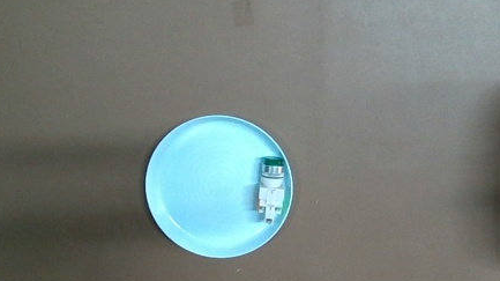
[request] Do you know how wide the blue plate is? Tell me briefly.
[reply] 7.3 inches wide.
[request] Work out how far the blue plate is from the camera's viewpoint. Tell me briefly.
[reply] Around 22.6 inches.
